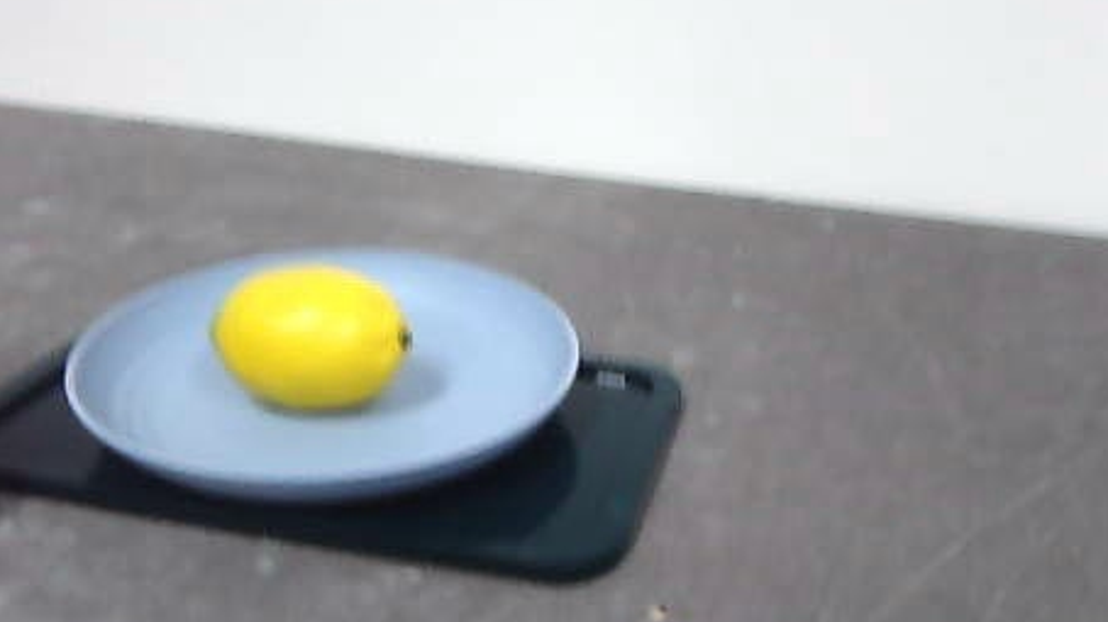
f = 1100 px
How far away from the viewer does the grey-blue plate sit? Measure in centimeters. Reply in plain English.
The range from the camera to the grey-blue plate is 46.7 centimeters.
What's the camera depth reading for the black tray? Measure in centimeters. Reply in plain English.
As far as I can tell, the black tray is 40.8 centimeters from the camera.
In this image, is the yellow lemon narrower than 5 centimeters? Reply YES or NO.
NO
